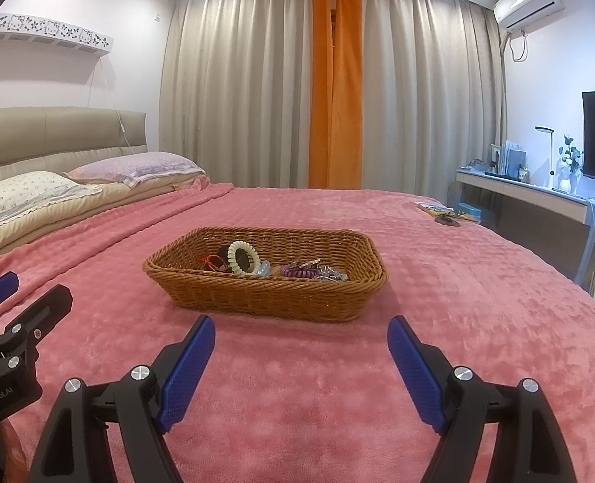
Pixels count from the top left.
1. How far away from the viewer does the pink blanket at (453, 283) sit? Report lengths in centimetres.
36.7 centimetres.
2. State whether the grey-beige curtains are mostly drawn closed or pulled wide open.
mostly drawn closed
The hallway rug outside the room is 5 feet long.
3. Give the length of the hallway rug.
5 feet
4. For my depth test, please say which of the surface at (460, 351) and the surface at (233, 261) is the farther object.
The surface at (233, 261).
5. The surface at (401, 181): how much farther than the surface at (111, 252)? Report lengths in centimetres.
152.8 centimetres.
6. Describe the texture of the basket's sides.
woven wicker
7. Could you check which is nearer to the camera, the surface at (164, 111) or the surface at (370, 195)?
The surface at (370, 195).
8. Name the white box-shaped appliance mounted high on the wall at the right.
an air conditioner
